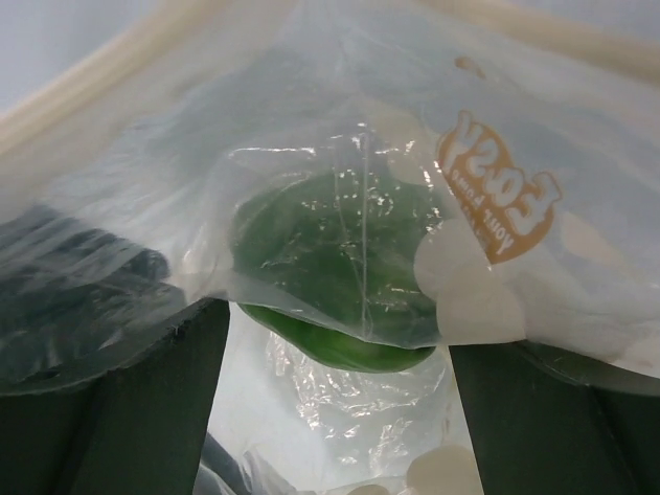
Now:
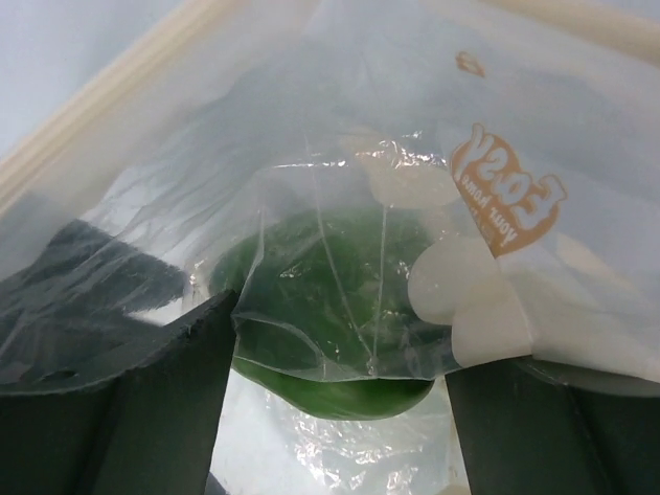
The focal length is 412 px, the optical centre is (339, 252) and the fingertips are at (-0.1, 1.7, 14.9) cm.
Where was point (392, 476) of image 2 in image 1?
[386, 428]
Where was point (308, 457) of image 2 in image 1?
[306, 410]
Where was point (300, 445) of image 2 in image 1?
[299, 399]
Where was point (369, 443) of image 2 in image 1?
[366, 397]
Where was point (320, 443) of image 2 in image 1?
[318, 398]
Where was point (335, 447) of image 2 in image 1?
[332, 401]
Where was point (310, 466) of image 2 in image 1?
[307, 418]
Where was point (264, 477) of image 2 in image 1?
[262, 429]
